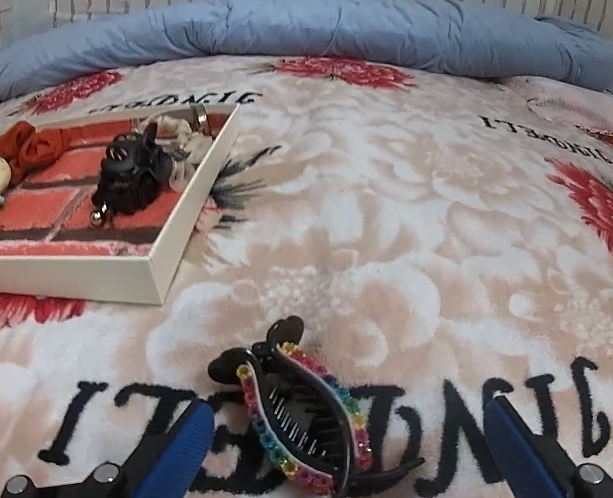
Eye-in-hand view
Am I right that the point at 82,357 is closer to the camera than the point at 170,496, or not? no
Is the point at 302,0 more in the foreground than the point at 605,254? no
Report the point-to-point distance between the point at 302,0 and the point at 82,357. [millimetres] Digits only. 875
I want the one farther from the camera, the point at 106,353 or the point at 315,235. point at 315,235
